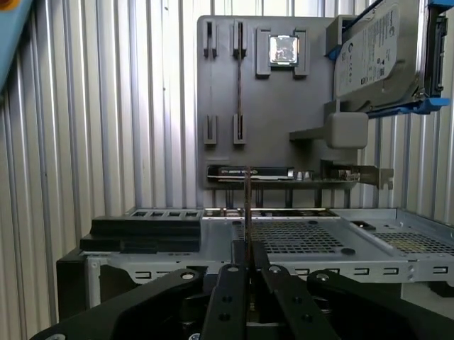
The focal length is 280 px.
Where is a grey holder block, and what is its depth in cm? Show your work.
Pixel: (344, 130)
Edge pixels: (328, 146), (329, 115)
Apparent size = √((329 − 328)² + (146 − 115)²) = 31 px
Real size ≈ 2.5 cm
Distance = focal length × real size ÷ apparent size = 280 × 2.5 ÷ 31 = 22.6 cm
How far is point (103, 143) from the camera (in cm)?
35.6
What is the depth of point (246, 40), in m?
0.338
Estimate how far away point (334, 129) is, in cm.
22.2
